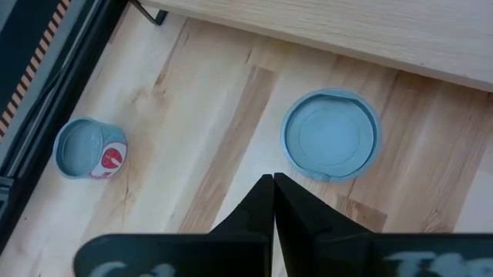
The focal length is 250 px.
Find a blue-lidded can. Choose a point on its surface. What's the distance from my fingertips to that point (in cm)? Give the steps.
Where the fingertips would meet: pixel (272, 184), depth ≈ 11.0 cm
Blue-lidded can: pixel (89, 148), depth ≈ 25.5 cm
Ahead = object depth - fingertip depth = 25.5 - 11.0 = 14.5 cm
Right of the fingertips ≈ -17.4 cm
Down from the fingertips ≈ -1.1 cm
Total distance = sqrt(ahead^2 + right^2 + down^2) = sqrt(14.5^2 + (-17.4)^2 + (-1.1)^2) = 22.7 cm
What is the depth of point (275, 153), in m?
0.231
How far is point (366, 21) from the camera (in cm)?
18.7
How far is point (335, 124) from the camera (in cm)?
17.4
